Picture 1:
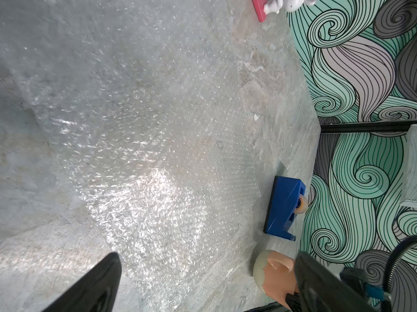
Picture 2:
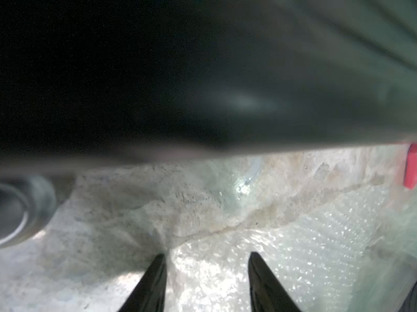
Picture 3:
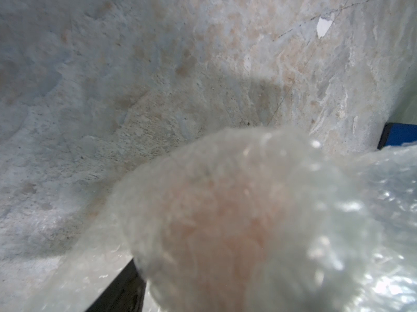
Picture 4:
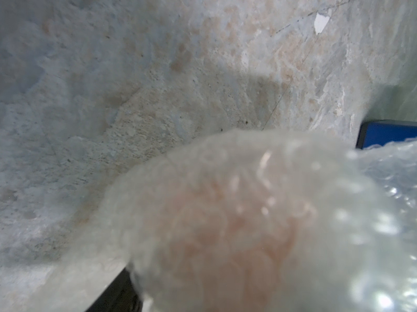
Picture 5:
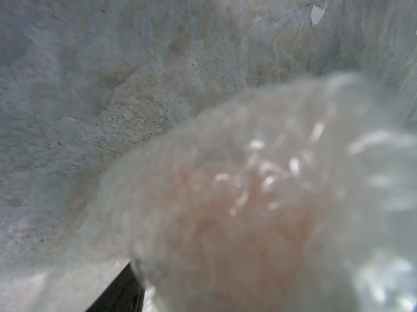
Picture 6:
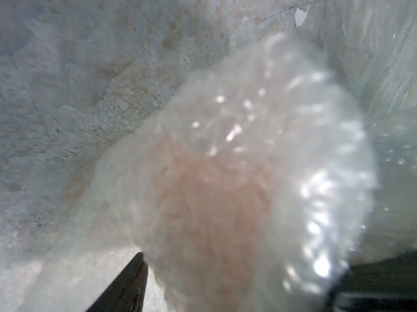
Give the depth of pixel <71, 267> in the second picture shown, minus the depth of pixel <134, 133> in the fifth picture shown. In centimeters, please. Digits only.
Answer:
-3.0
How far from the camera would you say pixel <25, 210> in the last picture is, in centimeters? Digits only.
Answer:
9.6
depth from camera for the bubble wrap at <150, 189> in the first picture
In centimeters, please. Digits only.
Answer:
21.6
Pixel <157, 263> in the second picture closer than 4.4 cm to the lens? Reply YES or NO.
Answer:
NO
